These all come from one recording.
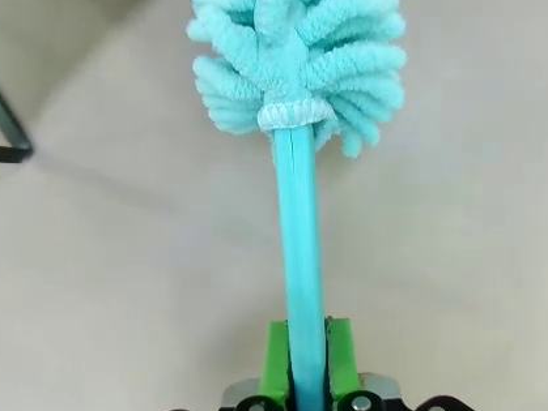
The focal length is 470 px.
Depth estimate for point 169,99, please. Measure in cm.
Roughly 24.4 centimeters
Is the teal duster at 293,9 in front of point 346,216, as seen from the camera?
Yes
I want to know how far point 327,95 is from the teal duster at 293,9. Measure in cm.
Roughly 2.3 centimeters
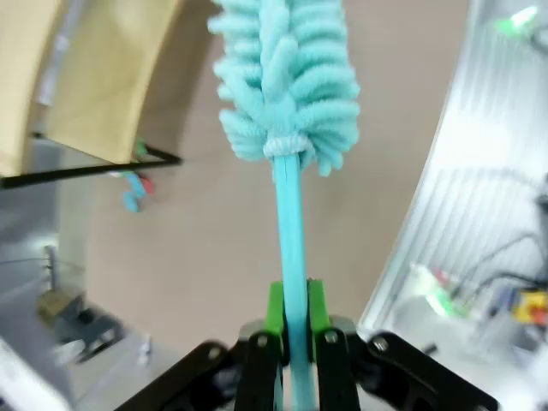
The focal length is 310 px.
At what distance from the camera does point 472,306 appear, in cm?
Roughly 55.0 centimeters
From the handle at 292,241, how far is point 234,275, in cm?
Roughly 45.6 centimeters
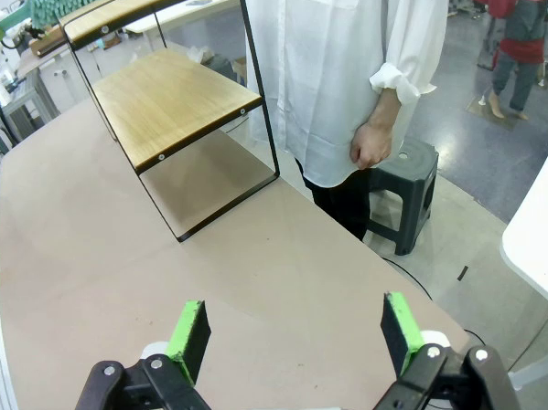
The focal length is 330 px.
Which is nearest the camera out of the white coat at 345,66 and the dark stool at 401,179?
The white coat
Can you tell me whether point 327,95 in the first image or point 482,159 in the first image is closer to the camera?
Point 327,95 in the first image
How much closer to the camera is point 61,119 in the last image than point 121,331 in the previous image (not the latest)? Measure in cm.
86.8 centimeters
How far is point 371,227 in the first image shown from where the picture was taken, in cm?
Roughly 23.2 centimeters
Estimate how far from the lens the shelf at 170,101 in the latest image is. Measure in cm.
Roughly 49.3 centimeters
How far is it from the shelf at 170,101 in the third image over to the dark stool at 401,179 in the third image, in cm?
Roughly 88.0 centimeters
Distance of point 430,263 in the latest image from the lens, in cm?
Roughly 126.7 centimeters
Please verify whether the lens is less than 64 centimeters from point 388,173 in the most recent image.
No
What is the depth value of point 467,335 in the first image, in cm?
Roughly 22.7 centimeters
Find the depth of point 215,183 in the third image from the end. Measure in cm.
Roughly 24.2 centimeters
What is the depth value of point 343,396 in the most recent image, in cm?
Roughly 32.9 centimeters
